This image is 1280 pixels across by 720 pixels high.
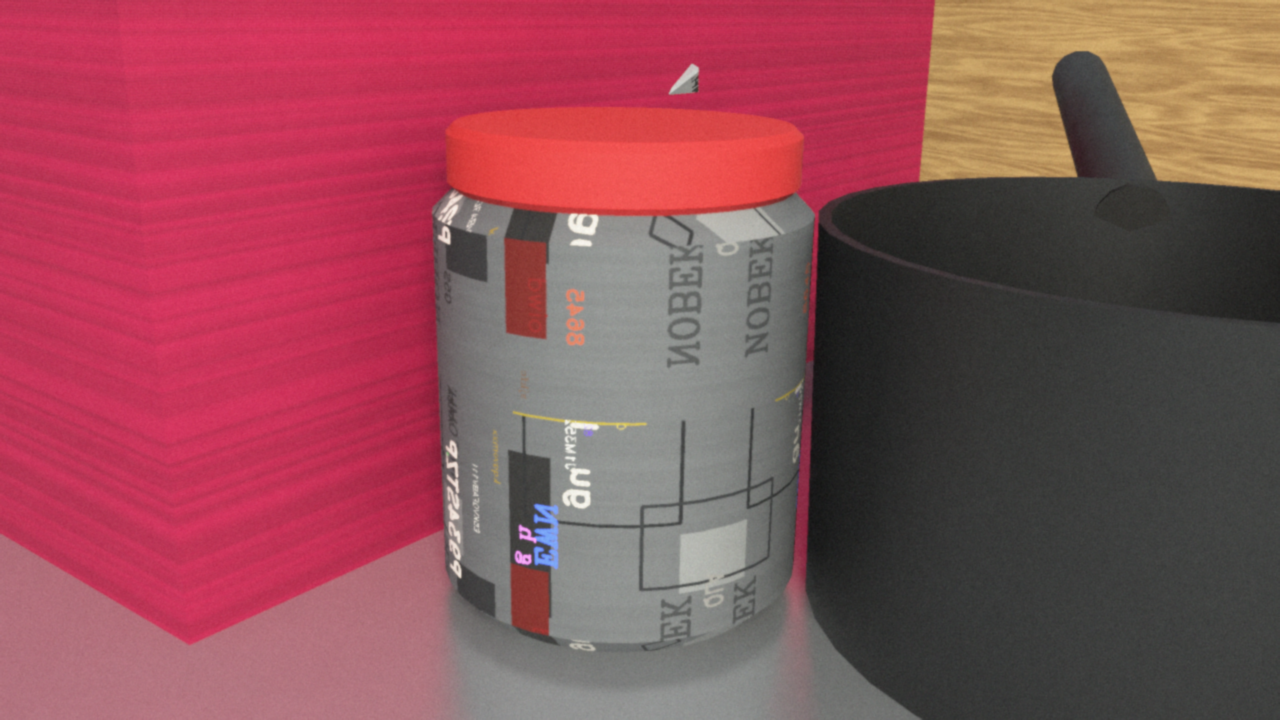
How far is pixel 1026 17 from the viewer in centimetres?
88.9

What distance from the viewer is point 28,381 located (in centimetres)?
28.7

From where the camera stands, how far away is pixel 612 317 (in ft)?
0.778

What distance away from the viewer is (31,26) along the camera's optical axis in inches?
9.72

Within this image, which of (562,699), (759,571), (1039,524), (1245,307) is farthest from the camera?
(1245,307)

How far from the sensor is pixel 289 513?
283 millimetres

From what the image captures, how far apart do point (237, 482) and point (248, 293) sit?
44mm

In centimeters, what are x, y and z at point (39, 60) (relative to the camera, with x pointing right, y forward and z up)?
(-12.8, 24.8, 6.4)

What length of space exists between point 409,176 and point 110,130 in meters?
0.074

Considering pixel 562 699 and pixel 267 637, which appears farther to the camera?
pixel 267 637

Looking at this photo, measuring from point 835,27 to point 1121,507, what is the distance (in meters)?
0.288

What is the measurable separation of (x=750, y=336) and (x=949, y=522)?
0.185 feet

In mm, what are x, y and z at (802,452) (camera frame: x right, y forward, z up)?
(54, 387, -31)

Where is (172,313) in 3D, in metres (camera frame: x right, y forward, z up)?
(-0.100, 0.247, 0.010)

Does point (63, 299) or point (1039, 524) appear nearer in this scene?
point (1039, 524)

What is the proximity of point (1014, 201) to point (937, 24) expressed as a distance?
0.669 metres

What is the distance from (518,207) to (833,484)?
94 mm

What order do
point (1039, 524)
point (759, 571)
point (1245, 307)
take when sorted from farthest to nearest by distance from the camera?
1. point (1245, 307)
2. point (759, 571)
3. point (1039, 524)

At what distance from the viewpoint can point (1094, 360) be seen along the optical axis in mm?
200

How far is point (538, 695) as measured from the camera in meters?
0.250

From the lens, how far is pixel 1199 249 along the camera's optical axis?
33.8 cm

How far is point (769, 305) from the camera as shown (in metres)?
0.250

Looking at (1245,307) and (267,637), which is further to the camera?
(1245,307)
